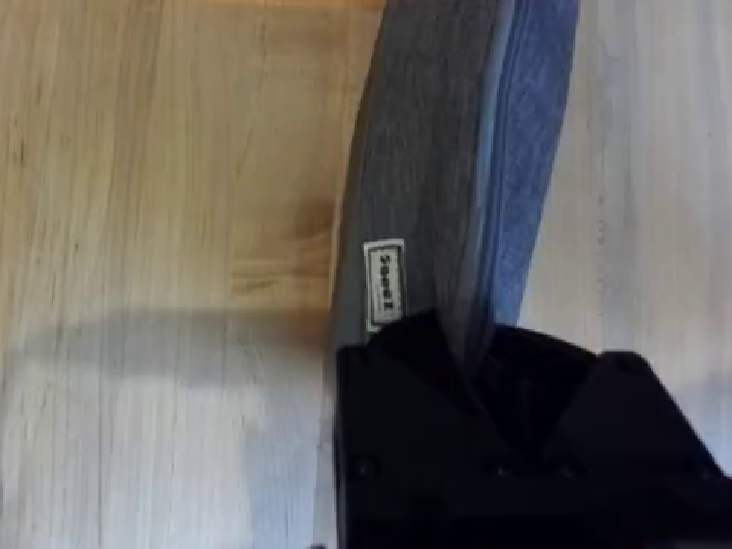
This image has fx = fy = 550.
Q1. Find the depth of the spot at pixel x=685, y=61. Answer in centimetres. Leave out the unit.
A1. 32.2

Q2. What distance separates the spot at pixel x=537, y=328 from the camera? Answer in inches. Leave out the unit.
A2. 11.2

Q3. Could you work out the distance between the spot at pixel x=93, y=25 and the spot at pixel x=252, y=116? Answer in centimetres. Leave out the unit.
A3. 8.8

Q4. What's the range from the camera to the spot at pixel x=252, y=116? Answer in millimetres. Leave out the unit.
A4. 270

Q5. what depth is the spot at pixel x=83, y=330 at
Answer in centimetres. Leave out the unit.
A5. 24.1

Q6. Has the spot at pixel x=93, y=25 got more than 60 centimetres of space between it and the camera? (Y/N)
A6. N

